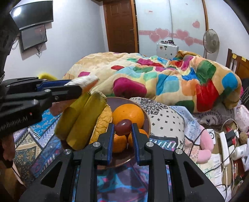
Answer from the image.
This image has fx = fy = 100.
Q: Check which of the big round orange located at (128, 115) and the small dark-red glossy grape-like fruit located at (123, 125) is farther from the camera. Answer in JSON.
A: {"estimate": "big round orange"}
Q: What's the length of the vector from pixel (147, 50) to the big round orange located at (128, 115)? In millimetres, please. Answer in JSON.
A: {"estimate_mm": 1952}
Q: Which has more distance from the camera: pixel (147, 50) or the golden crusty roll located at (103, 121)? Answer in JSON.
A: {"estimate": "pixel (147, 50)"}
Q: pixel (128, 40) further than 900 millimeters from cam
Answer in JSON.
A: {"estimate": true}
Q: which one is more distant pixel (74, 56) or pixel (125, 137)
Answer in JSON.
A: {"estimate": "pixel (74, 56)"}
